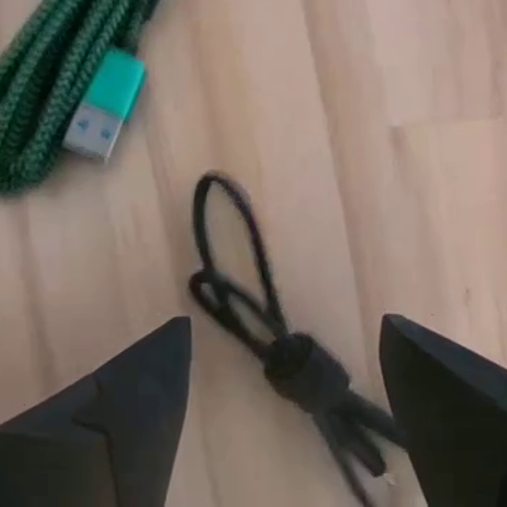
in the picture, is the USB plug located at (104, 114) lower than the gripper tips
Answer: No
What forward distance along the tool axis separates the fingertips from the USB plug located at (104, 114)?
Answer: About 3.0 cm
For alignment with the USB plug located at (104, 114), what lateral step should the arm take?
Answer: Left: 4.8 cm
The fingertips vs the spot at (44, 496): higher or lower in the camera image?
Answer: Higher
